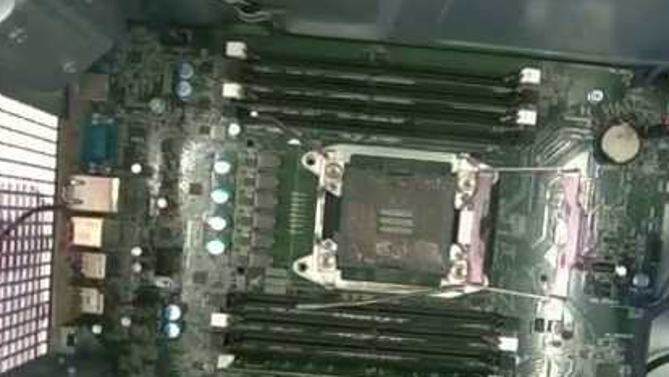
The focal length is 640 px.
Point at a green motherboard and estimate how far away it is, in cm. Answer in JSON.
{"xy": [353, 230], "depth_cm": 34.0}
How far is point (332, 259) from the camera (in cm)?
33.7
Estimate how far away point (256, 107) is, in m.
0.335
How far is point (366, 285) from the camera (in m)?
0.344
